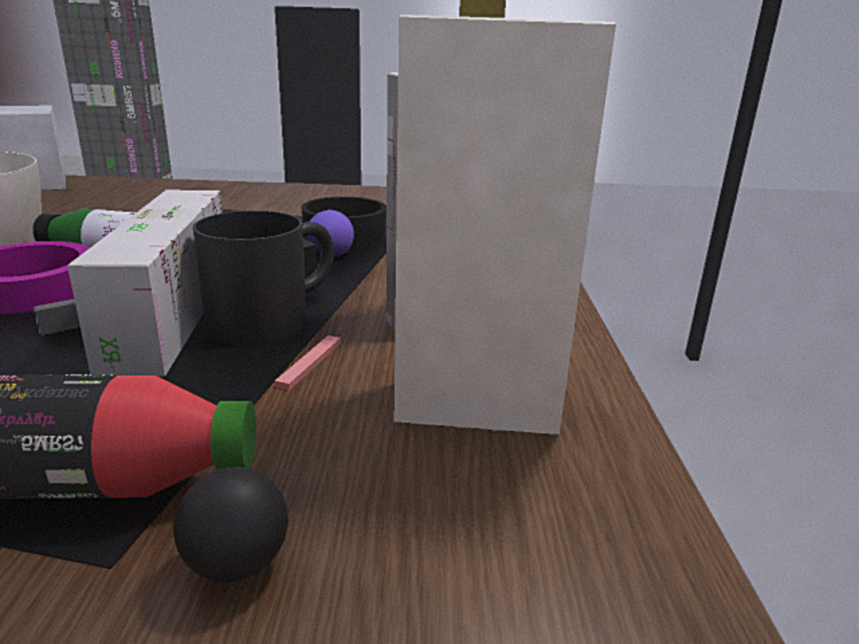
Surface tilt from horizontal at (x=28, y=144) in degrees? 90 degrees.
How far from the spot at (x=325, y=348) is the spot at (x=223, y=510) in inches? 7.8 in.
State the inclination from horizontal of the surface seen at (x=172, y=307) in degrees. 90 degrees.
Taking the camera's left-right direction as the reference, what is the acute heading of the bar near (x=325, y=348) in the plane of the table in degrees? 71 degrees.
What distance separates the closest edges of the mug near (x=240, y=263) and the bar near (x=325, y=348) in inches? 0.9 in.
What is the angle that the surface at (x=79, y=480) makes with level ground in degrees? 80 degrees.
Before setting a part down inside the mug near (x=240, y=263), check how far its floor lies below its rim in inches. 2.8 in.
